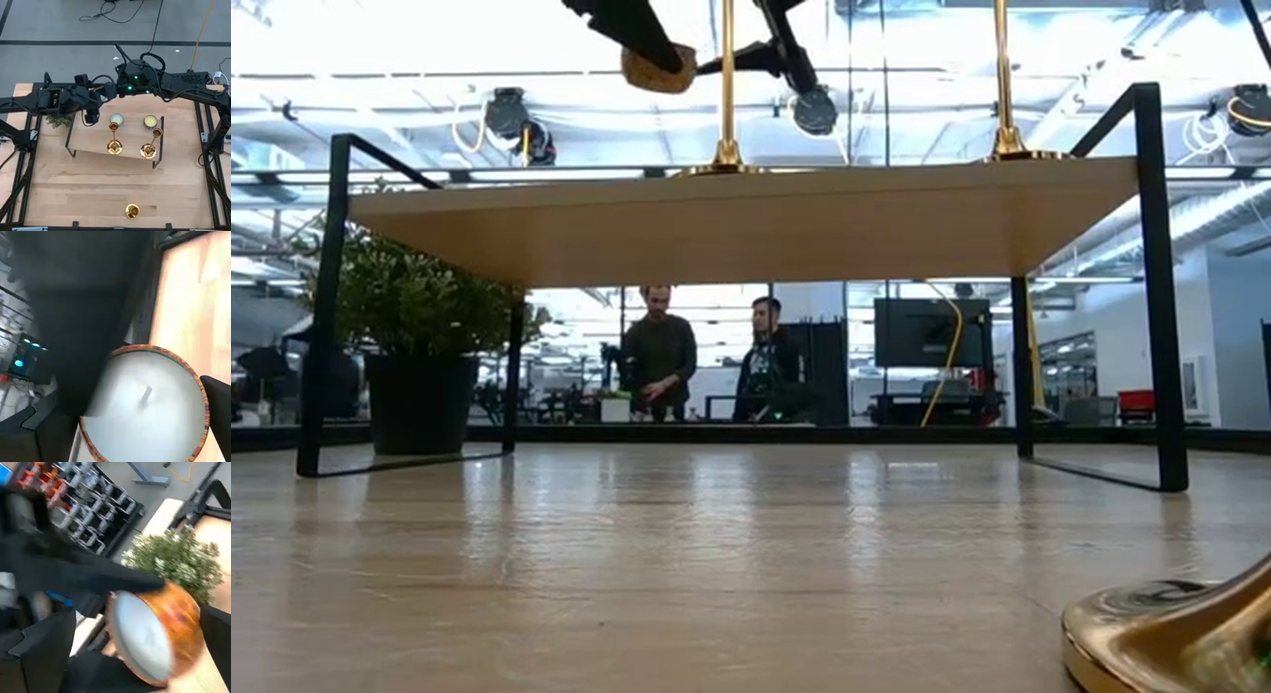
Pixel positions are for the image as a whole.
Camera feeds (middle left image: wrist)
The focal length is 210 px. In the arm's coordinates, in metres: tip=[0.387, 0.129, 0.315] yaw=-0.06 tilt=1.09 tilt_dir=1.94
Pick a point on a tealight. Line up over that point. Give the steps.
Tealight: at (143, 403)
Spot straight below the gripper: (138, 384)
Error right in the picture ≈ 0.006 m
Error up in the picture ≈ -0.013 m
Picture right, in the arm's axes = (cos(yaw), sin(yaw)) = (cos(-0.06), sin(-0.06)) = (0.998, -0.060)
Picture up, in the arm's axes = (-sin(yaw), cos(yaw)) = (0.060, 0.998)
Move = error right × picture right + error up × picture up = 0.006 × (0.998, -0.060) + (-0.013) × (0.060, 0.998) = (0.005, -0.013) m
Target = tip + move = (0.387, 0.129) + (0.005, -0.013) = (0.392, 0.116) m
Length of the move = √(0.005² + (-0.013)²) = 0.014 m
Already lined up (within 0.02 m)? 0.014 < 0.02, so yes
